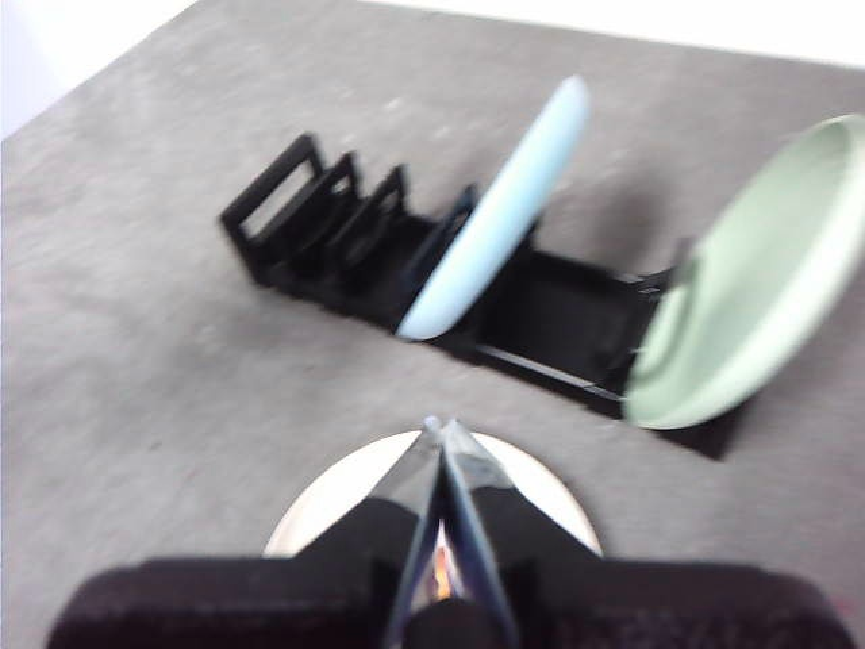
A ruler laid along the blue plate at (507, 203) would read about 18 cm.
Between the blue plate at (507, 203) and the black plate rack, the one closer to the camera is the blue plate.
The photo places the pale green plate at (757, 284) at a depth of 36 cm.
